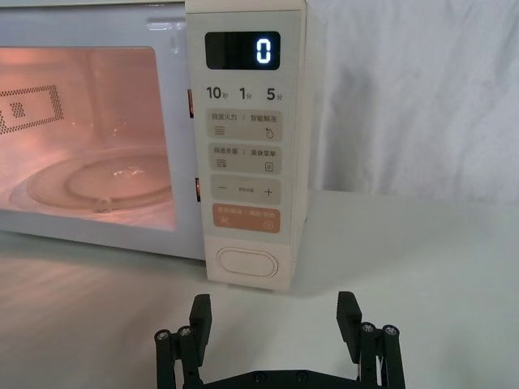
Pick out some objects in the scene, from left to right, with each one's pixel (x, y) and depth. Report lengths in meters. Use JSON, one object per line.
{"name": "glass turntable plate", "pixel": [105, 181], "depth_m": 0.437}
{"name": "white microwave oven", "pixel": [182, 129], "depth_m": 0.250}
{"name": "white curtain", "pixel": [420, 99], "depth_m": 0.528}

